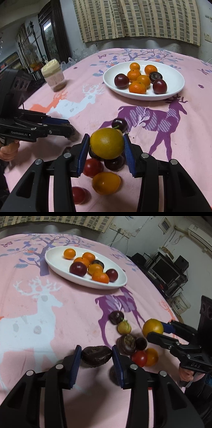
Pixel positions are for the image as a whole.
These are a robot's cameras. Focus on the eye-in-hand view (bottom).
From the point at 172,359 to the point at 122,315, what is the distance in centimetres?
21.8

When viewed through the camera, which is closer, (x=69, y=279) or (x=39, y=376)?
(x=39, y=376)

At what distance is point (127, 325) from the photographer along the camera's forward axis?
18.5 cm

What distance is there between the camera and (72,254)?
24.1cm

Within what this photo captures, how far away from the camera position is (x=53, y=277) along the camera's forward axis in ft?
0.619

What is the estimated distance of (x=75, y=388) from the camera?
0.104 m

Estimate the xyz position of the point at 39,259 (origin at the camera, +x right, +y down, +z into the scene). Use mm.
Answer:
(-188, -186, 203)

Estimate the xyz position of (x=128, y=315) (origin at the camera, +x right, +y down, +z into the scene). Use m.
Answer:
(0.056, -0.017, 0.242)

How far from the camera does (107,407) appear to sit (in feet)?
0.342

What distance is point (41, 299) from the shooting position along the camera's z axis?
0.485 feet

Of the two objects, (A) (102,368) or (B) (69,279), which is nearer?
(A) (102,368)

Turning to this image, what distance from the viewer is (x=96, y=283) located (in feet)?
0.625

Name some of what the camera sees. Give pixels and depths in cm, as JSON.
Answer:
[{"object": "dark wrinkled fruit", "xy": [96, 357], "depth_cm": 10.5}, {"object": "yellow fruit", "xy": [153, 327], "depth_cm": 14.3}]

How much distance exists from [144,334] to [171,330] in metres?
0.065

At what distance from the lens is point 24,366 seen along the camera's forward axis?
0.084 metres

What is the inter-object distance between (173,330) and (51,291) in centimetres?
24.7

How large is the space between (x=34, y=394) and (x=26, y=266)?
0.279 m

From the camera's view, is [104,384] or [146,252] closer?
[104,384]
